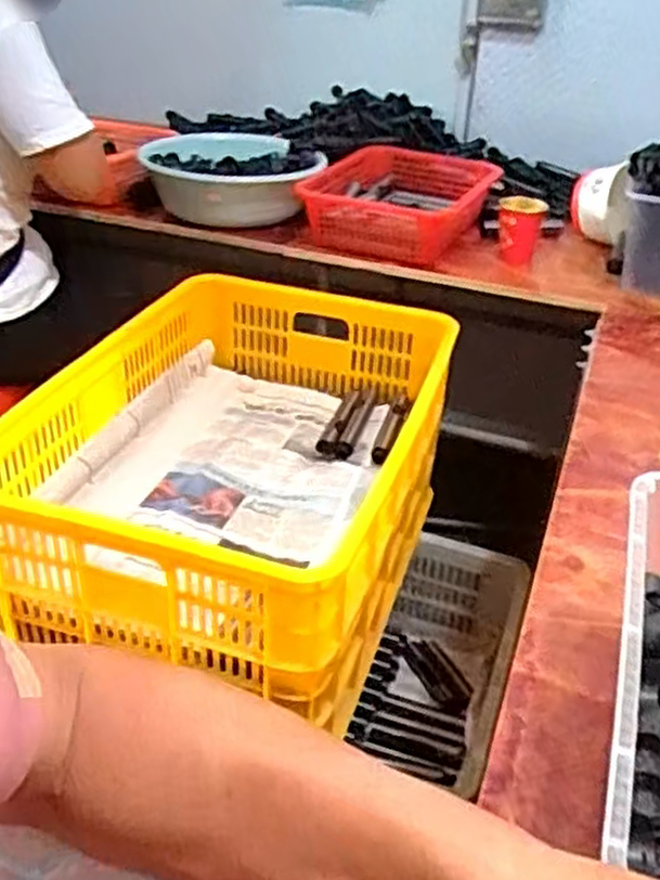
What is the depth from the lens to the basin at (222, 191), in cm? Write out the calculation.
Opposite edges: (137, 159), (327, 166)
Physical size across the view ≈ 31.7 cm
Size in pixels = √((327 − 137)² + (166 − 159)²) = 190 px
Focal length ≈ 830 px
Depth = focal length × physical size ÷ size in pixels = 830 × 31.7 ÷ 190 = 138.5 cm
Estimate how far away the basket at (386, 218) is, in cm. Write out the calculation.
Opposite edges: (295, 185), (478, 217)
Physical size across the view ≈ 30.5 cm
Size in pixels = √((478 − 295)² + (217 − 185)²) = 186 px
Depth = focal length × physical size ÷ size in pixels = 830 × 30.5 ÷ 186 = 136.1 cm
